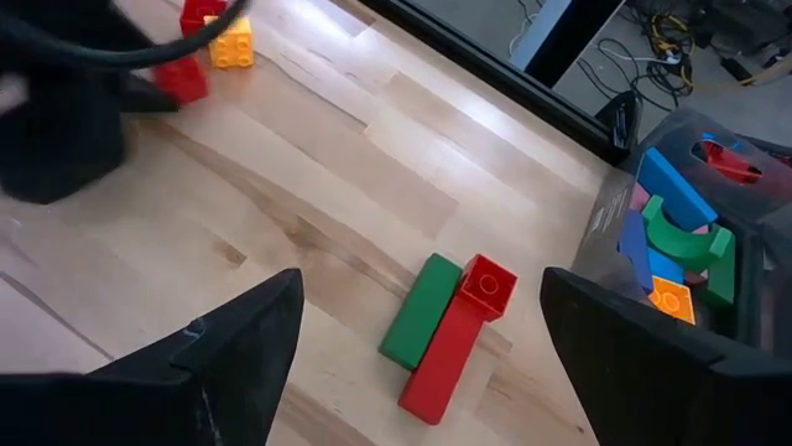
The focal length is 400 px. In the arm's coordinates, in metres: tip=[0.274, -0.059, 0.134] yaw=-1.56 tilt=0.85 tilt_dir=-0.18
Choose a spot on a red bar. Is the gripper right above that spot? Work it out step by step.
Red bar: pixel (427, 392)
Where the gripper would land: (357, 364)
Gap right in the picture ≈ 0.040 m
Gap up in the picture ≈ -0.016 m
Picture right, in the arm's axes = (cos(yaw), sin(yaw)) = (cos(-1.56), sin(-1.56)) = (0.011, -1.000)
Picture up, in the arm's axes = (-sin(yaw), cos(yaw)) = (1.000, 0.011)
Move = gap right * picture right + gap up * picture up = 0.040 * (0.011, -1.000) + (-0.016) * (1.000, 0.011) = (-0.016, -0.040) m
New position = tip + move = (0.274, -0.059) + (-0.016, -0.040) = (0.258, -0.099) m
Length of the move = sqrt((-0.016)^2 + (-0.040)^2) = 0.043 m
Lined up (within 0.02 m)? 0.043 >= 0.02, so no
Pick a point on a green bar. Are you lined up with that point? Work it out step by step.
Green bar: pixel (405, 342)
Where the gripper would land: (357, 364)
Gap right in the picture ≈ 0.027 m
Gap up in the picture ≈ 0.012 m
Picture right, in the arm's axes = (cos(yaw), sin(yaw)) = (cos(-1.56), sin(-1.56)) = (0.011, -1.000)
Picture up, in the arm's axes = (-sin(yaw), cos(yaw)) = (1.000, 0.011)
Move = gap right * picture right + gap up * picture up = 0.027 * (0.011, -1.000) + 0.012 * (1.000, 0.011) = (0.012, -0.027) m
New position = tip + move = (0.274, -0.059) + (0.012, -0.027) = (0.286, -0.086) m
Length of the move = sqrt(0.012^2 + (-0.027)^2) = 0.030 m
Lined up (within 0.02 m)? 0.030 >= 0.02, so no
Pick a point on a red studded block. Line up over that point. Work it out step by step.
Red studded block: pixel (180, 78)
Where the gripper would land: (357, 364)
Gap right in the picture ≈ -0.138 m
Gap up in the picture ≈ 0.186 m
Picture right, in the arm's axes = (cos(yaw), sin(yaw)) = (cos(-1.56), sin(-1.56)) = (0.011, -1.000)
Picture up, in the arm's axes = (-sin(yaw), cos(yaw)) = (1.000, 0.011)
Move = gap right * picture right + gap up * picture up = -0.138 * (0.011, -1.000) + 0.186 * (1.000, 0.011) = (0.184, 0.140) m
New position = tip + move = (0.274, -0.059) + (0.184, 0.140) = (0.458, 0.081) m
Length of the move = sqrt(0.184^2 + 0.140^2) = 0.231 m
Lined up before moving (within 0.02 m)? 0.231 >= 0.02, so no
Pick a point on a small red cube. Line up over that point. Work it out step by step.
Small red cube: pixel (488, 283)
Where the gripper would land: (357, 364)
Gap right in the picture ≈ 0.084 m
Gap up in the picture ≈ 0.052 m
Picture right, in the arm's axes = (cos(yaw), sin(yaw)) = (cos(-1.56), sin(-1.56)) = (0.011, -1.000)
Picture up, in the arm's axes = (-sin(yaw), cos(yaw)) = (1.000, 0.011)
Move = gap right * picture right + gap up * picture up = 0.084 * (0.011, -1.000) + 0.052 * (1.000, 0.011) = (0.053, -0.083) m
New position = tip + move = (0.274, -0.059) + (0.053, -0.083) = (0.327, -0.142) m
Length of the move = sqrt(0.053^2 + (-0.083)^2) = 0.098 m
Lined up before moving (within 0.02 m)? 0.098 >= 0.02, so no
